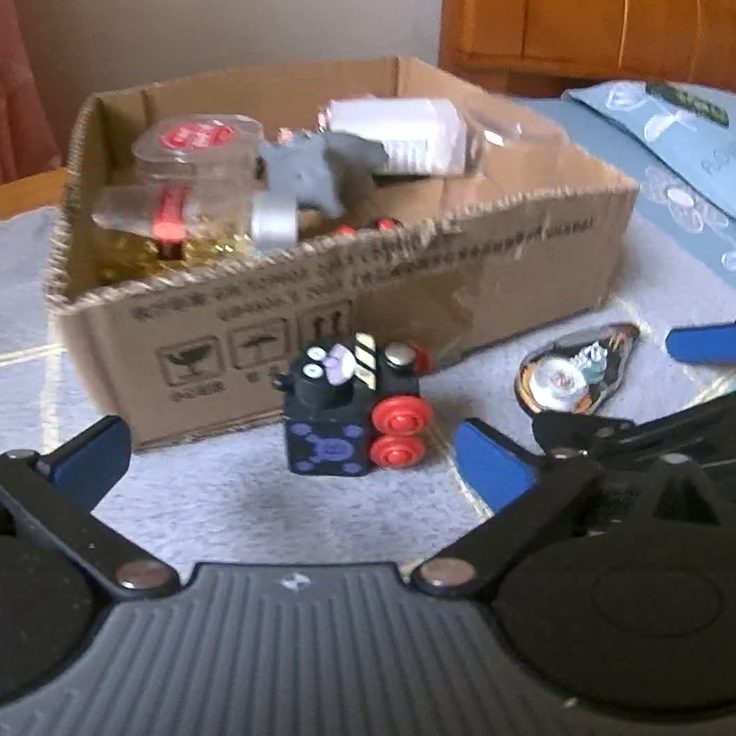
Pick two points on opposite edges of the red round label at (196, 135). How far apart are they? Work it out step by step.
True size ≈ 4.5 cm
Edge pixels: (160, 140), (235, 130)
Size in the image = sqrt((235 - 160)^2 + (140 - 130)^2) = 76 px
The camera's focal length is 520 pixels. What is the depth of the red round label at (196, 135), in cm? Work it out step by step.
Distance = focal length * true size / size in the image = 520 * 4.5 / 76 = 30.8 cm
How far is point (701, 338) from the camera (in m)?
0.197
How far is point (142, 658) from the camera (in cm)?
4.3
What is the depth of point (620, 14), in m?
0.727
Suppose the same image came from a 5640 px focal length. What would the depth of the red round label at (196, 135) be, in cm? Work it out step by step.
Distance = focal length * true size / size in the image = 5640 * 4.5 / 76 = 333.9 cm
